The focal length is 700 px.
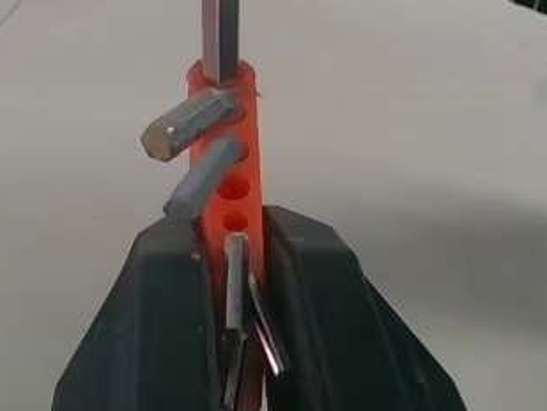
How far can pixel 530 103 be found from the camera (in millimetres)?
444

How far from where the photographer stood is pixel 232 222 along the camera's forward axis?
89 mm

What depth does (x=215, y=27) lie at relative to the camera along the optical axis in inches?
3.43

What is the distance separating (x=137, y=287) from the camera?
0.232 ft

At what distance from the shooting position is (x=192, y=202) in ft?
0.258

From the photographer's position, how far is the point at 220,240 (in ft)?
0.286

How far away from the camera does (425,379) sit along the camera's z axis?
0.226 feet

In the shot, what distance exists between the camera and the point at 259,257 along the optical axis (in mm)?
86
